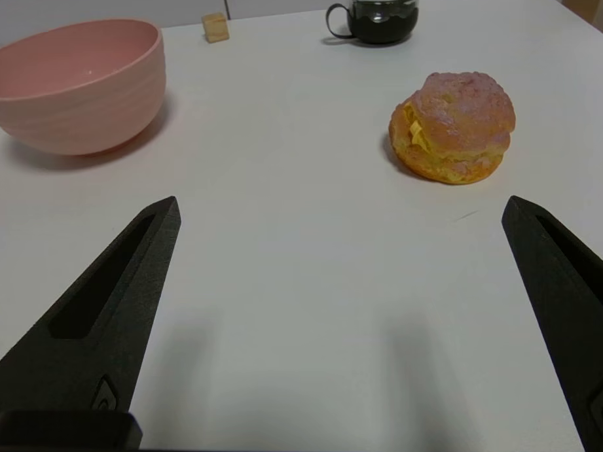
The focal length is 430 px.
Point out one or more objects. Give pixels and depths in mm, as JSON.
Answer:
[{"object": "bun", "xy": [452, 129], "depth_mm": 253}, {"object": "table", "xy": [287, 265], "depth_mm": 245}]

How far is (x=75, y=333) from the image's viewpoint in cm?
8.0

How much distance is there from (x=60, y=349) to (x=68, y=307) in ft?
0.037

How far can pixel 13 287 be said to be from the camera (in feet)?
0.833

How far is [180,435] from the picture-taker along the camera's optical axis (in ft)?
0.592

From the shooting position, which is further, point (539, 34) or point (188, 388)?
point (539, 34)

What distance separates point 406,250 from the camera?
0.799 feet

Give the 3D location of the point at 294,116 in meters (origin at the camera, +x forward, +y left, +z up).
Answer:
(0.368, 0.006, 0.095)

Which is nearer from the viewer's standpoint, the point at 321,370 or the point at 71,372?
the point at 71,372

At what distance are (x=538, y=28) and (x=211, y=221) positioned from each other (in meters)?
0.415

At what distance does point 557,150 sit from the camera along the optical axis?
0.973 ft

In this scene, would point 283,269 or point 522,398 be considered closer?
point 522,398

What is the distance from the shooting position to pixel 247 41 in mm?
512

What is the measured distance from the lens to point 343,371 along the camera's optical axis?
194mm

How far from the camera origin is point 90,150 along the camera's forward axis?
1.072 ft

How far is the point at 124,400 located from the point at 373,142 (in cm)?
27.9

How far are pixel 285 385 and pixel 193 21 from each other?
21.30 inches

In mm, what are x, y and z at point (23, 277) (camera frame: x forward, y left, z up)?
(260, 170, -32)
